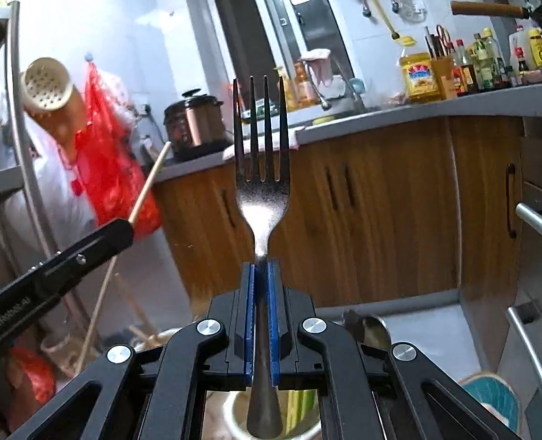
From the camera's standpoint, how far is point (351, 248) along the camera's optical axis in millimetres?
1015

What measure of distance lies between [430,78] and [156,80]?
133.1cm

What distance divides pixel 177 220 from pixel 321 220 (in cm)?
60.8

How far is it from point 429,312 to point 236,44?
175.1 centimetres

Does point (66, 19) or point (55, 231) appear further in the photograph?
point (66, 19)

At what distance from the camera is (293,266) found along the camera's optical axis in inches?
43.67

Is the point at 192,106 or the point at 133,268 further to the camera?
the point at 192,106

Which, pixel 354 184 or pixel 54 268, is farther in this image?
pixel 354 184

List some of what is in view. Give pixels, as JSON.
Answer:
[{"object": "metal rack", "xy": [12, 114]}]

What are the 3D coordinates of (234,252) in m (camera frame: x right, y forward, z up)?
(-0.146, 1.168, -0.131)

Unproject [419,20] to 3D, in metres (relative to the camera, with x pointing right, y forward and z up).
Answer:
(0.752, 1.054, 0.969)

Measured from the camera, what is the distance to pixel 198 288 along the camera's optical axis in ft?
4.287

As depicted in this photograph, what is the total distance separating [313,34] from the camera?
1406mm

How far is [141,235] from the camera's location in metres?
0.986

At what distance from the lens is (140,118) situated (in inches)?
45.89

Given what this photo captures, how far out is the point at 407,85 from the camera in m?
1.088

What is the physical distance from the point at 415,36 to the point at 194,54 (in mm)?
1144

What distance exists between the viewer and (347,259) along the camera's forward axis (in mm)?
1035
